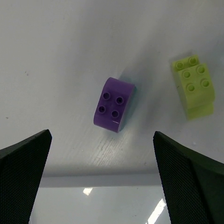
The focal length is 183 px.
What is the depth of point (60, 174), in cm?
28.4
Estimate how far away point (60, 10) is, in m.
0.274
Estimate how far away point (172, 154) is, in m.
0.110
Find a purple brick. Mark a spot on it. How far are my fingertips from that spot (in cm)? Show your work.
Where the fingertips would meet: at (101, 134), depth ≈ 14.9 cm
Purple brick: at (114, 104), depth ≈ 20.6 cm
Forward = object depth - fingertip depth = 20.6 - 14.9 = 5.7 cm
Right of the fingertips ≈ 1.2 cm
Down from the fingertips ≈ -2.7 cm
Distance = √(forward² + right² + down²) = √(5.7² + 1.2² + (-2.7)²) = 6.4 cm
